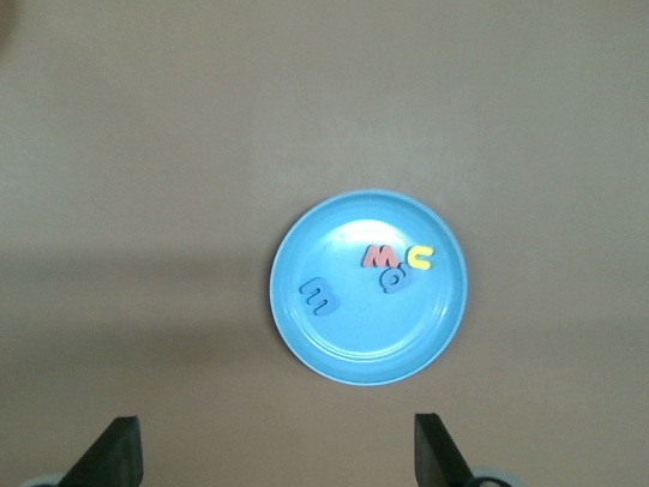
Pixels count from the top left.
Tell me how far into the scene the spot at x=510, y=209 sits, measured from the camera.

Approximately 0.487 metres.

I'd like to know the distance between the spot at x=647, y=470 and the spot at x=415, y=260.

roughly 0.359 metres

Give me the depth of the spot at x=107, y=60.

Estimated at 0.449 metres.

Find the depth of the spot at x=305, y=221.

Roughly 0.451 metres from the viewpoint.

